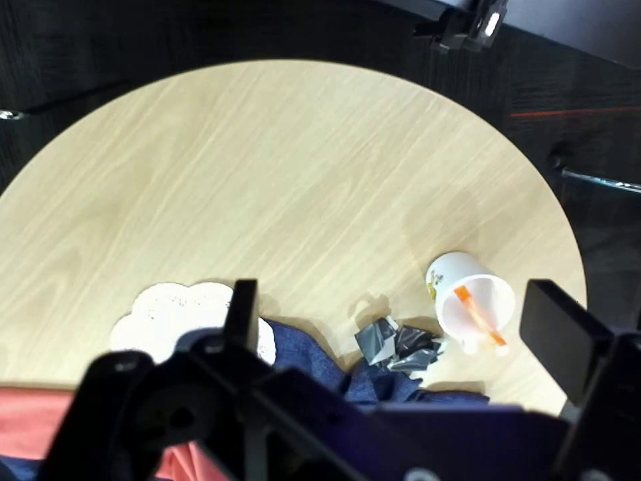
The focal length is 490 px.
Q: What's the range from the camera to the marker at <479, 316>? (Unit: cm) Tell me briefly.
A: 62 cm from the camera.
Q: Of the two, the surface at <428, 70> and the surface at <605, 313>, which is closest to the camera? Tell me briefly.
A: Should be the surface at <428, 70>.
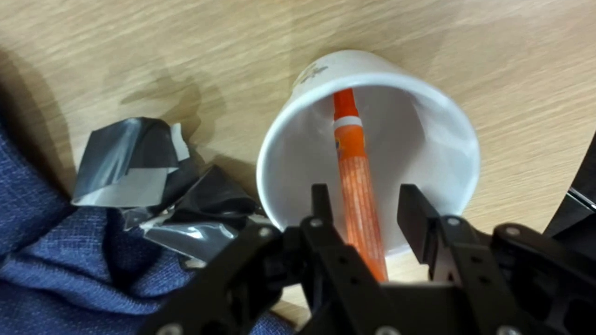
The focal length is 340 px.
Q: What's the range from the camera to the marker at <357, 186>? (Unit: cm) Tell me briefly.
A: 17 cm from the camera.
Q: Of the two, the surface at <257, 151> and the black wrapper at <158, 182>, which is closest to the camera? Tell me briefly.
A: Should be the black wrapper at <158, 182>.
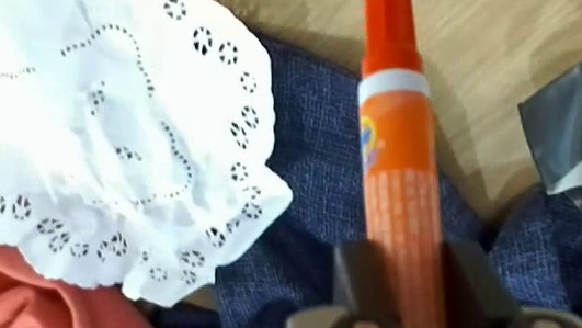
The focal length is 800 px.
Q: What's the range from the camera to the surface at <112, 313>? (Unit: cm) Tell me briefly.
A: 47 cm from the camera.
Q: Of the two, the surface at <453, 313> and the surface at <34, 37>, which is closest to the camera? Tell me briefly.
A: Should be the surface at <453, 313>.
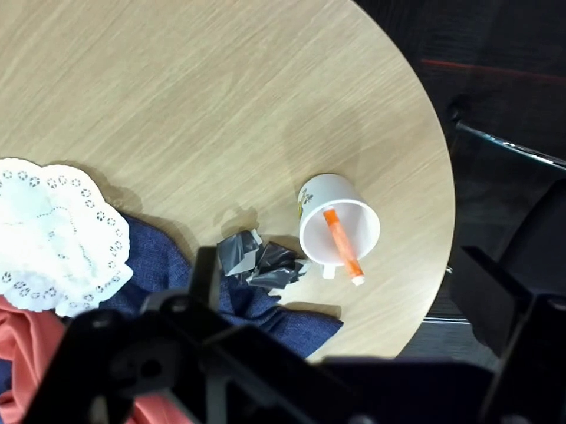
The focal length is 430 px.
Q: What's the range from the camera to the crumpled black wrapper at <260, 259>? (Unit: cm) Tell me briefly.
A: 60 cm from the camera.
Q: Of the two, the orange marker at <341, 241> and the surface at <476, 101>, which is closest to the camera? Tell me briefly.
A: Should be the orange marker at <341, 241>.
